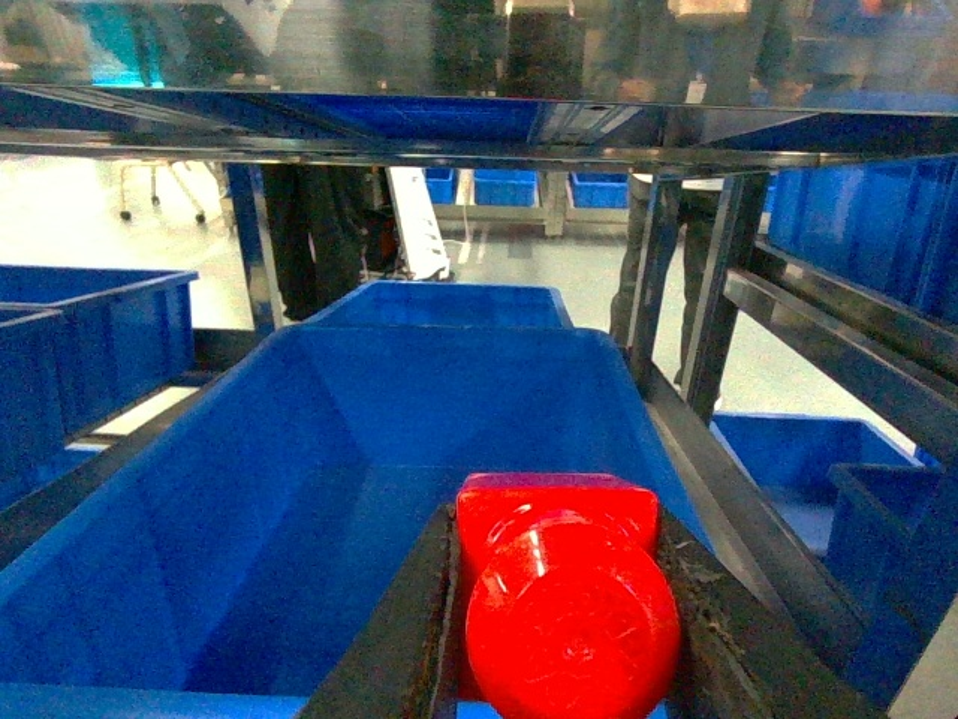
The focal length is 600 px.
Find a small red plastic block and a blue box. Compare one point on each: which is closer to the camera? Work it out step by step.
Small red plastic block: at (574, 617), depth ≈ 7.1 cm
Blue box: at (380, 303), depth ≈ 105.3 cm
Compare the depths: 7.1 < 105.3
Closer: small red plastic block
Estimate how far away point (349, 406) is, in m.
0.649
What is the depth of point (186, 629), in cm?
39.8
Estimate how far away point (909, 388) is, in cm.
53.0
